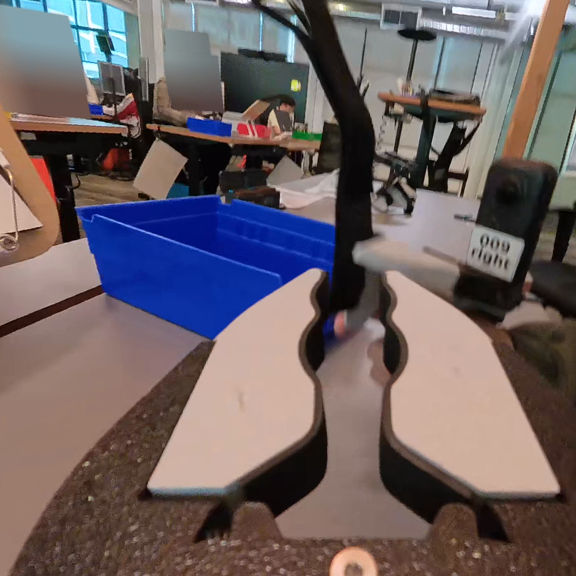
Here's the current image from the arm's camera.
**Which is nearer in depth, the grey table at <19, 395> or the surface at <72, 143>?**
the grey table at <19, 395>

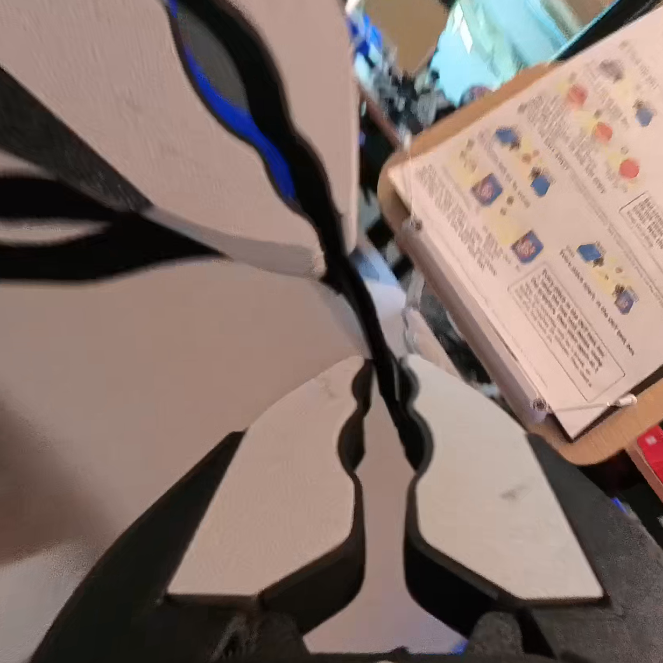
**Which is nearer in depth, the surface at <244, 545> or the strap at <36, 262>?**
the surface at <244, 545>

